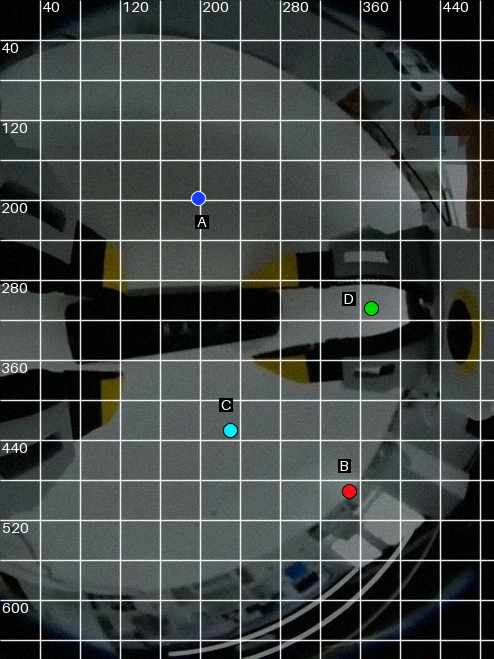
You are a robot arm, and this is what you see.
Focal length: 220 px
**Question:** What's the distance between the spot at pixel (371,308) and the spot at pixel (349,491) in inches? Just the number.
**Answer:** 31.9

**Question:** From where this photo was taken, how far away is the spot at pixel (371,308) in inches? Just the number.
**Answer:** 11.3

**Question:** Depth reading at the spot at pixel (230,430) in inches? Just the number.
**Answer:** 8.2

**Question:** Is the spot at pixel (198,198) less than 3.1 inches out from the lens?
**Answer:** No.

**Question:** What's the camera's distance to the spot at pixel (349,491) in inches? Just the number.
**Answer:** 24.2

